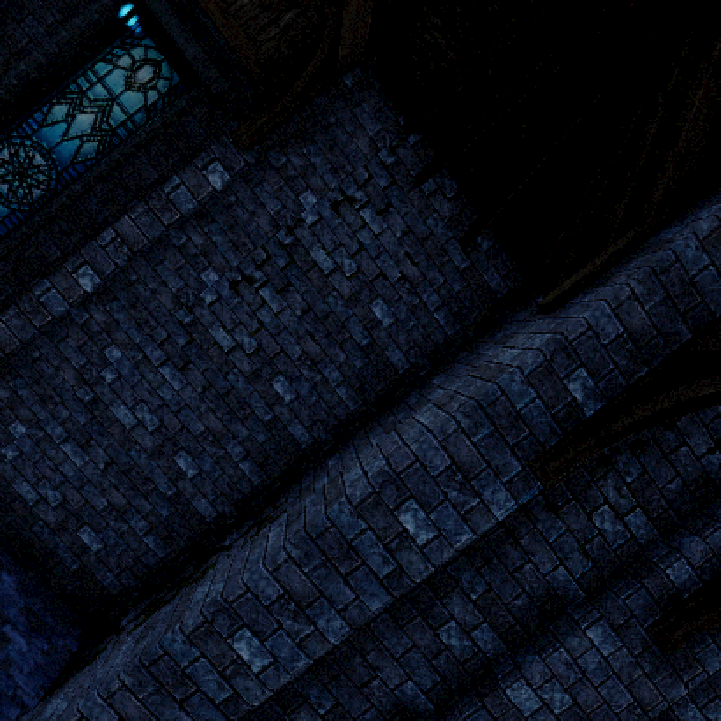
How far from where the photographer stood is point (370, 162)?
697 centimetres

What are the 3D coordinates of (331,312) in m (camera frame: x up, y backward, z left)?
(0.57, -7.03, 0.36)

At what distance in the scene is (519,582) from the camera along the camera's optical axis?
428 cm

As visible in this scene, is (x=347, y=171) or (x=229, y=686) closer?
(x=229, y=686)

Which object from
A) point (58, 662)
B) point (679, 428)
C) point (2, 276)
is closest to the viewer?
point (679, 428)

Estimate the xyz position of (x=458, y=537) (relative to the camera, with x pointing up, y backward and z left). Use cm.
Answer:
(-127, -392, -69)

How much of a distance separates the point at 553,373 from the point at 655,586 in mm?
1805

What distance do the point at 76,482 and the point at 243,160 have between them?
14.5 feet

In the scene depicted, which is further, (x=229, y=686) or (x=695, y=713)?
(x=695, y=713)

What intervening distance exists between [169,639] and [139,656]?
0.27m

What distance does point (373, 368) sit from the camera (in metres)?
7.11

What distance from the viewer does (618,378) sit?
3948 millimetres

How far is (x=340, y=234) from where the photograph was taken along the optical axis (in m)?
6.99

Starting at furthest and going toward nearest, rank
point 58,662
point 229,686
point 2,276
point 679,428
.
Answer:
1. point 2,276
2. point 58,662
3. point 679,428
4. point 229,686

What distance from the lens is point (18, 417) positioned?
678cm

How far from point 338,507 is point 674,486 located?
265 cm

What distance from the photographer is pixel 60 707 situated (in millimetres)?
3988

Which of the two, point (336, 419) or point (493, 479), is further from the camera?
point (336, 419)

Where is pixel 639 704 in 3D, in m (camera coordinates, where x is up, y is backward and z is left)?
(-2.64, -4.11, -2.13)

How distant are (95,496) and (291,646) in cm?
417

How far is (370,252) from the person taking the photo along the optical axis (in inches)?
277

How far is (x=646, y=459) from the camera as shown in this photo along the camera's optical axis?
4306 mm

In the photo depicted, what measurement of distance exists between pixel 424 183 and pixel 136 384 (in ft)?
14.1
